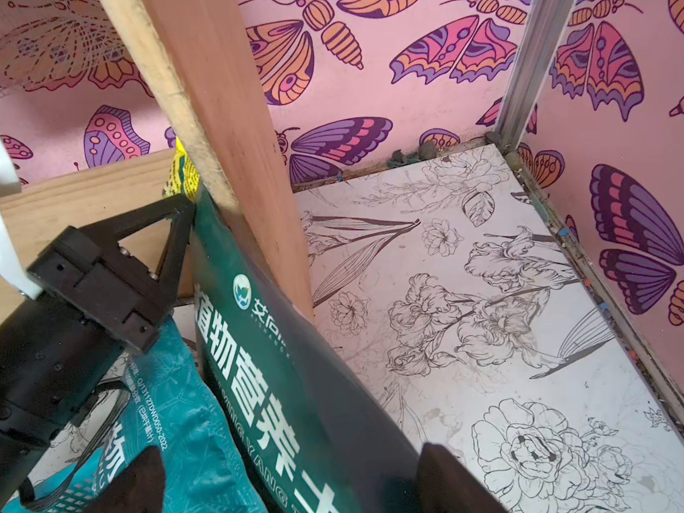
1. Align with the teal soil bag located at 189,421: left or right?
Left.
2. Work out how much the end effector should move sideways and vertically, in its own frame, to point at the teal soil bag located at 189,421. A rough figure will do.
Left 69 mm, then down 85 mm.
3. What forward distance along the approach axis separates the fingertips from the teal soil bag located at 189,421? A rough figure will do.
89 mm.
